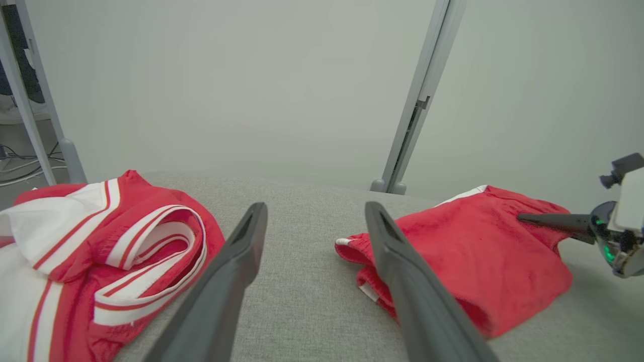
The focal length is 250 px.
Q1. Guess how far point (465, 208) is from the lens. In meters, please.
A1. 0.349 m.

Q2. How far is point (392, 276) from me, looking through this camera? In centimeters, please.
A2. 7.5 cm.

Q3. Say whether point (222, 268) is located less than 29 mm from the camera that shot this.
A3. No.

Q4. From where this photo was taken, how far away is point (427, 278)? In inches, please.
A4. 2.6 in.

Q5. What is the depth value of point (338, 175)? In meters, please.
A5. 0.768 m.

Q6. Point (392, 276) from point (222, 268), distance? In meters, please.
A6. 0.050 m.

